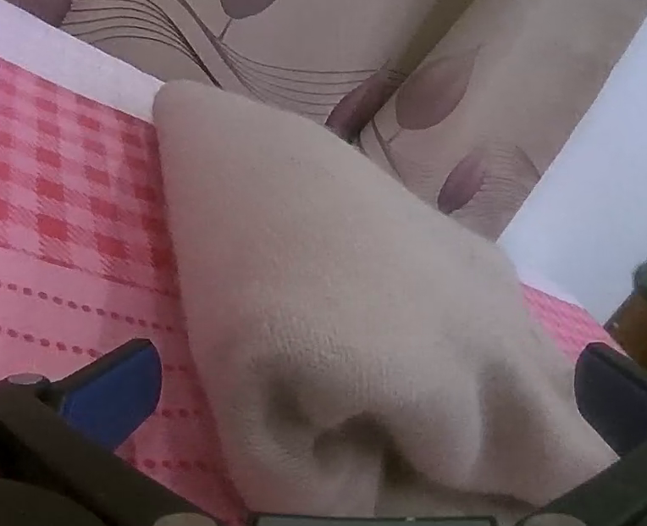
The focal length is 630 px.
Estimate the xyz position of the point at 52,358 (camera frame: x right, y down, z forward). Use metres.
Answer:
(-0.081, 0.030, 0.178)

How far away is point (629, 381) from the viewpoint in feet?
0.374

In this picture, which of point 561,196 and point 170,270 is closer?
point 170,270

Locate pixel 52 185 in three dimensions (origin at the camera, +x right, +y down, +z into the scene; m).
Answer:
(-0.113, -0.030, 0.246)

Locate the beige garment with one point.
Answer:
[347,309]

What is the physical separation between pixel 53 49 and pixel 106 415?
31.3 cm

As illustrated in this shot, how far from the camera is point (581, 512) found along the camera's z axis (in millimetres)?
65

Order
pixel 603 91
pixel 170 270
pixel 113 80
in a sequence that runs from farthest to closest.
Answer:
pixel 603 91 → pixel 113 80 → pixel 170 270

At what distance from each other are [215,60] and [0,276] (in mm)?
313

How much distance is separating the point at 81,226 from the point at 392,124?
338mm

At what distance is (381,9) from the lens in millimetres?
474

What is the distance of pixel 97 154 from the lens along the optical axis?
0.291 metres

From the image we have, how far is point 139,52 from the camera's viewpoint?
16.91 inches

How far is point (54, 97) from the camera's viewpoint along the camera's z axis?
305 mm

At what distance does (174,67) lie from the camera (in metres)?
0.447

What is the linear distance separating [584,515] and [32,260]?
192mm

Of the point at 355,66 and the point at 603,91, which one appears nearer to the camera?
the point at 355,66

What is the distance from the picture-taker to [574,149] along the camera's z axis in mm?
657
